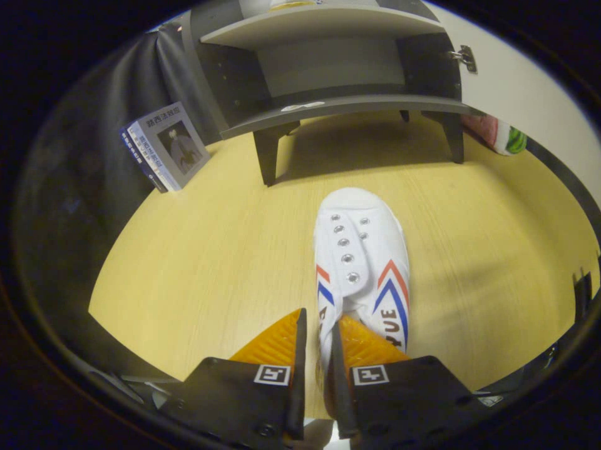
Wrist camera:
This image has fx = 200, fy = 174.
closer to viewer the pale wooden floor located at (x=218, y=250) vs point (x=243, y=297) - Point (x=243, y=297)
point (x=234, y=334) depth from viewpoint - 180 millimeters
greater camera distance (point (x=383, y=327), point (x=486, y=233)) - Point (x=486, y=233)
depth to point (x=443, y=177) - 247 millimeters
